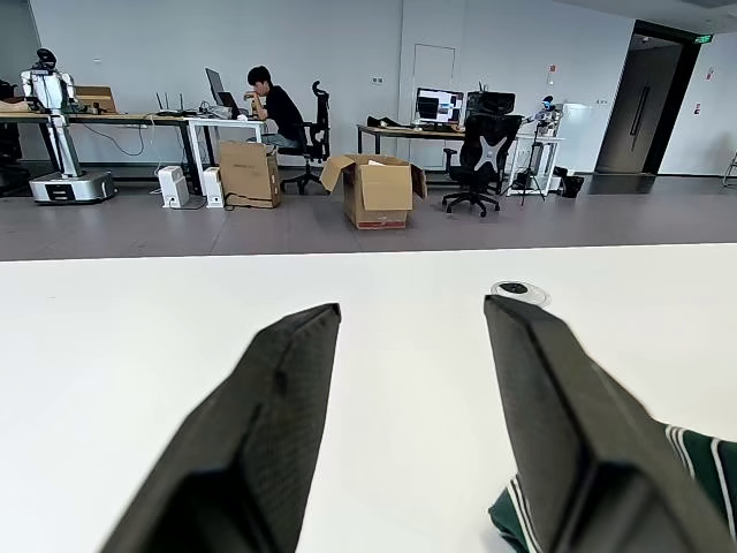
Q1. How much distance separates the camera from the surface at (280, 444)?
A. 6 centimeters
B. 3 centimeters
C. 4 centimeters
A1. A.

Q2. In this image, which is closer: the surface at (595, 385) or the surface at (439, 497)?
A. the surface at (595, 385)
B. the surface at (439, 497)
A2. A.

Q3. need distance the surface at (523, 325) to the surface at (439, 497)
A. 17 centimeters
B. 37 centimeters
A3. A.

Q4. dist the surface at (121, 393) to the surface at (595, 385)?
A. 7 centimeters
B. 32 centimeters
C. 11 centimeters
D. 19 centimeters
A4. B.

Q5. Figure out whether the surface at (556, 338) or the surface at (78, 301) is nearer the camera.
A. the surface at (556, 338)
B. the surface at (78, 301)
A5. A.

Q6. In this image, which is closer: the surface at (523, 325) or the surface at (121, 393)?
A. the surface at (121, 393)
B. the surface at (523, 325)
A6. B.

Q7. how far between the surface at (280, 444) and the surface at (556, 338)
A. 2 centimeters
B. 6 centimeters
C. 3 centimeters
A7. B.

